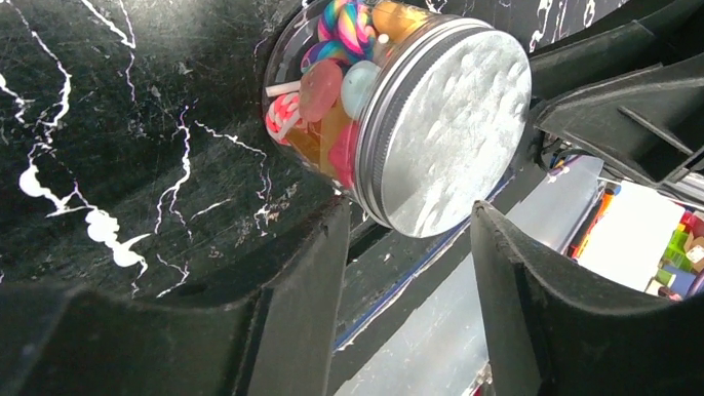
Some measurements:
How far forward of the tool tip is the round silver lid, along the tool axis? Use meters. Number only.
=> 0.018
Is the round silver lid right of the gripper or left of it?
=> right
